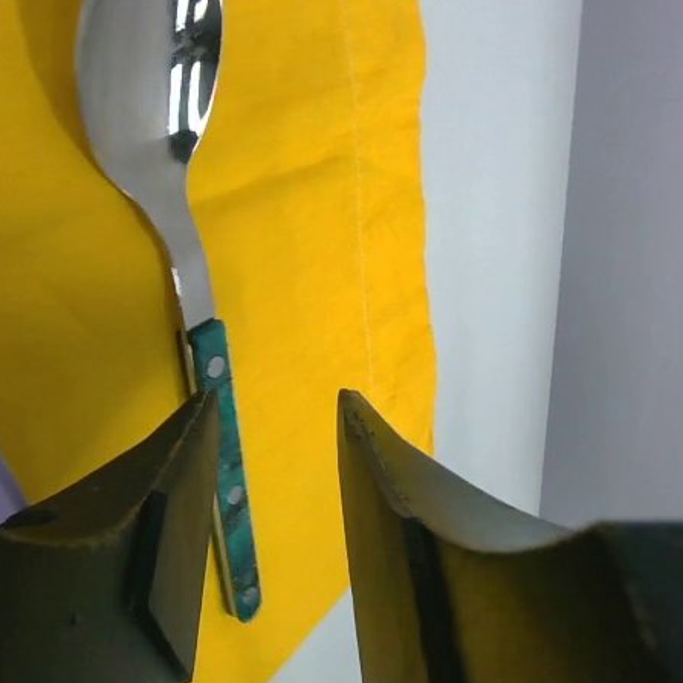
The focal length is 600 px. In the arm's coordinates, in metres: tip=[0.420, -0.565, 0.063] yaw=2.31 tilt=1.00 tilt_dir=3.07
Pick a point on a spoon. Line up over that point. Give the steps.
Spoon: pixel (174, 141)
Going straight down, the gripper lands at: (208, 379)
Offset right in the picture: about -0.011 m
Offset up in the picture: about 0.063 m
Picture right, in the arm's axes = (cos(yaw), sin(yaw)) = (cos(2.31), sin(2.31)) = (-0.674, 0.739)
Picture up, in the arm's axes = (-sin(yaw), cos(yaw)) = (-0.739, -0.674)
Move = offset right * picture right + offset up * picture up = -0.011 * (-0.674, 0.739) + 0.063 * (-0.739, -0.674) = (-0.039, -0.051) m
Goal = tip + move = (0.420, -0.565) + (-0.039, -0.051) = (0.381, -0.616) m
Length of the move = sqrt((-0.039)^2 + (-0.051)^2) = 0.064 m
Lined up before moving (within 0.02 m)? 0.064 >= 0.02, so no
